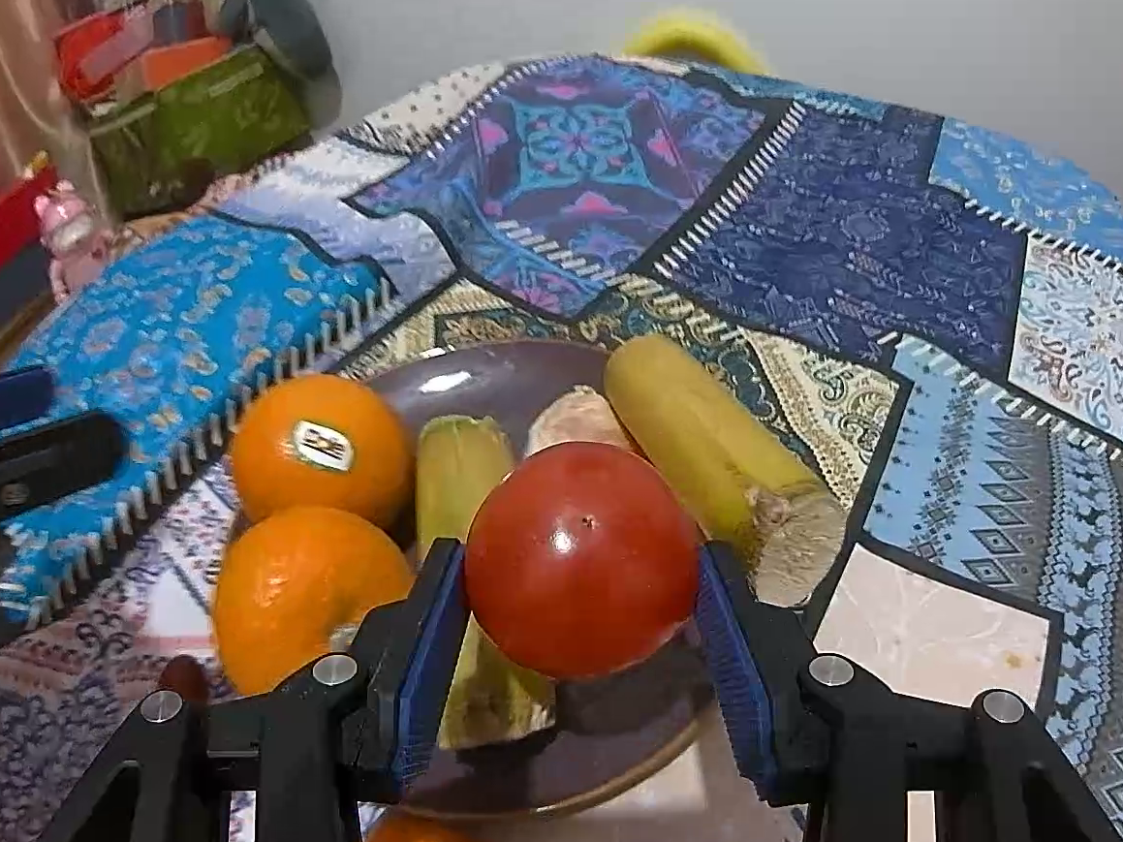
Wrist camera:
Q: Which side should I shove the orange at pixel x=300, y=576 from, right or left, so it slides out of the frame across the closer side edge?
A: right
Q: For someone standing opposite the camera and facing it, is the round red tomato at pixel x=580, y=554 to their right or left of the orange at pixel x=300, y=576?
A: left
